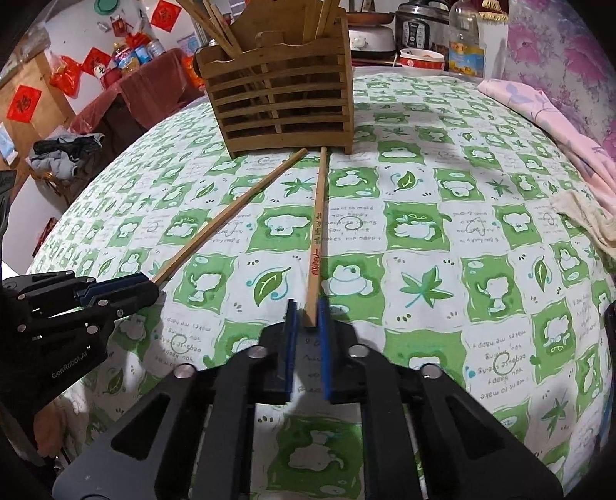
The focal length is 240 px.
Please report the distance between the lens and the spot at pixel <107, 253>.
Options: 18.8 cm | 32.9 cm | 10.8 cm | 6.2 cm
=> 18.8 cm
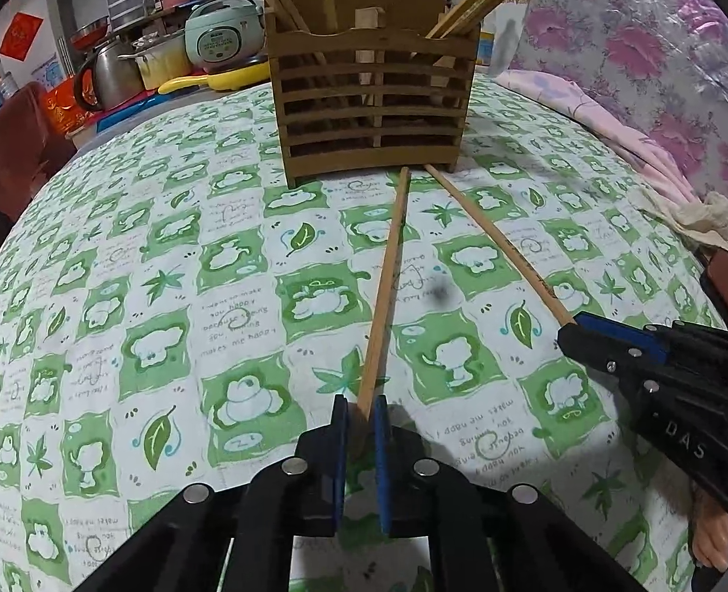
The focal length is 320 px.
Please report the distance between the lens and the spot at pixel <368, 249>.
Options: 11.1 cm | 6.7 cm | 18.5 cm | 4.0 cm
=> 18.5 cm
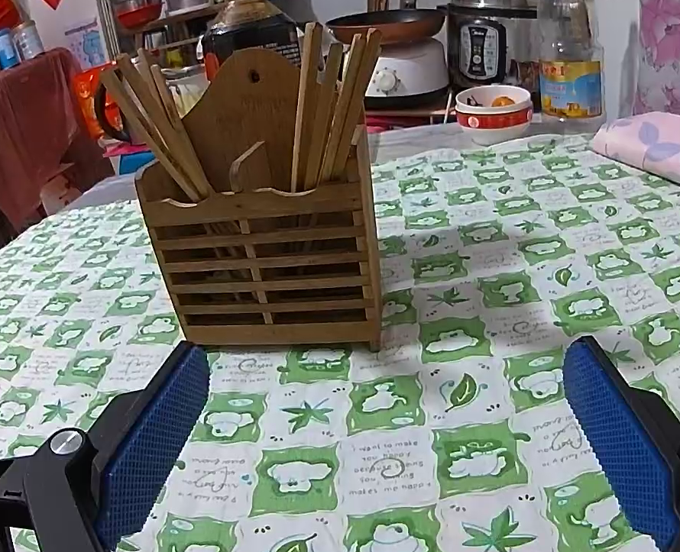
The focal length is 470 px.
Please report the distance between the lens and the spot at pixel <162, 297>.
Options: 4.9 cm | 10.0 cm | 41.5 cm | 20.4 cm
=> 41.5 cm
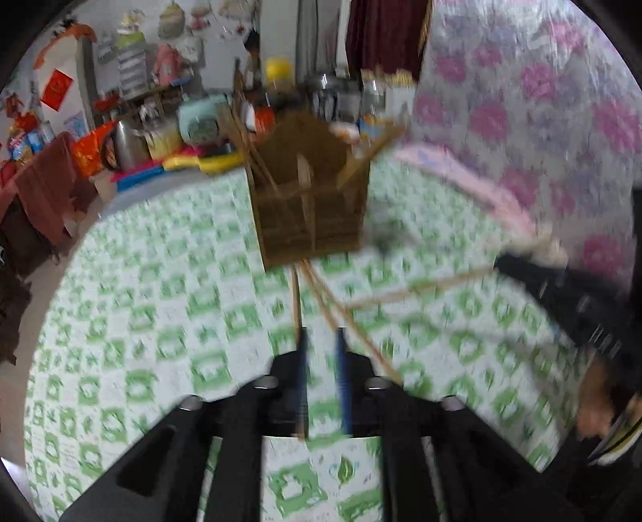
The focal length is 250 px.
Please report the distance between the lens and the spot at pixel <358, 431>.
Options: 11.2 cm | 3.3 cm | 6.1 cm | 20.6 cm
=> 6.1 cm
